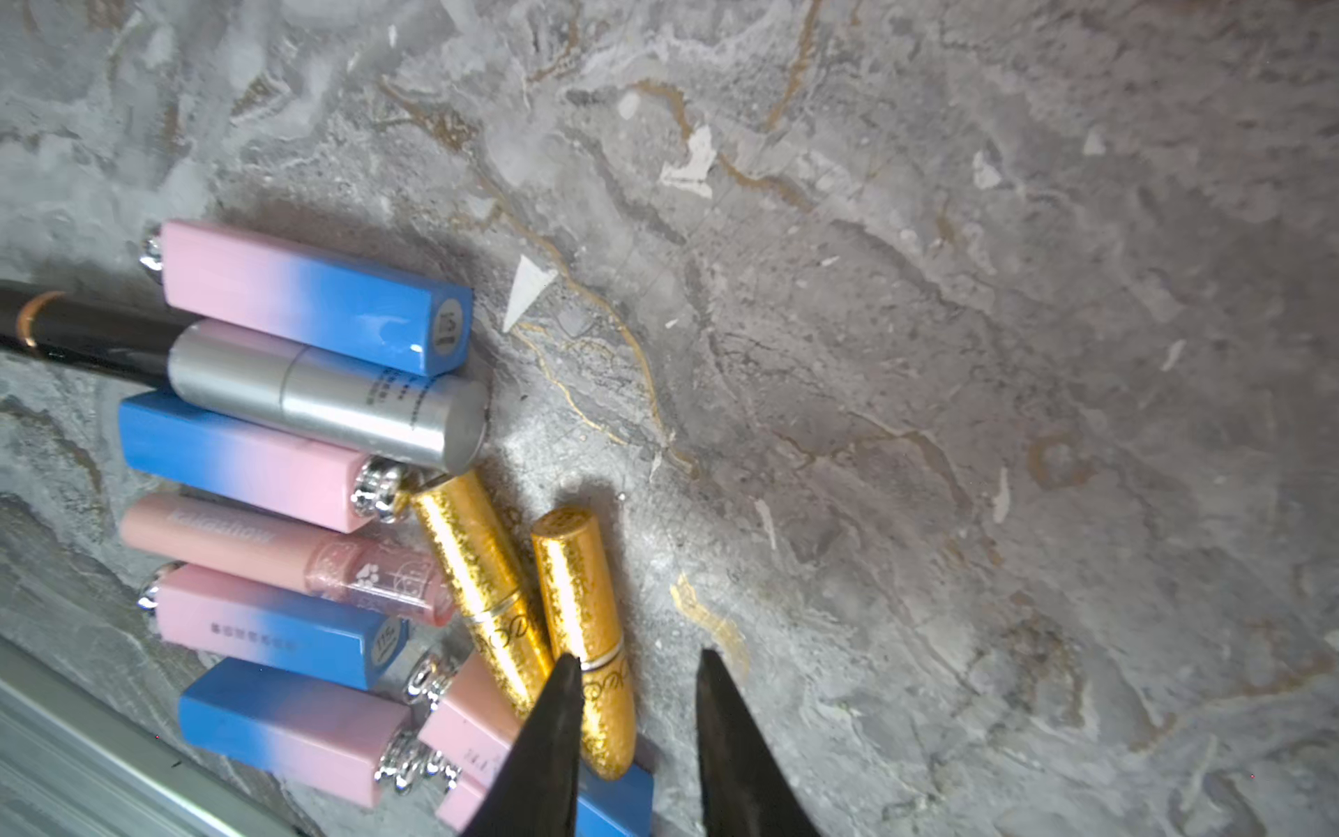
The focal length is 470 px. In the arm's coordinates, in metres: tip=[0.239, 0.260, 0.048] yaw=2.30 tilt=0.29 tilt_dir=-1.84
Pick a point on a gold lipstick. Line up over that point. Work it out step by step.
Gold lipstick: pixel (583, 623)
Going straight down, the gripper lands at: (667, 576)
Error right in the image: about -0.018 m
Error up in the image: about -0.004 m
Image right, in the arm's axes = (cos(yaw), sin(yaw)) = (cos(2.30), sin(2.30)) = (-0.666, 0.746)
Image up, in the arm's axes = (-sin(yaw), cos(yaw)) = (-0.746, -0.666)
Move = error right * image right + error up * image up = -0.018 * (-0.666, 0.746) + (-0.004) * (-0.746, -0.666) = (0.015, -0.011) m
New position = tip + move = (0.239, 0.260) + (0.015, -0.011) = (0.254, 0.249) m
Length of the move = sqrt(0.015^2 + (-0.011)^2) = 0.019 m
Lined up already (within 0.02 m)? 0.019 < 0.02, so yes
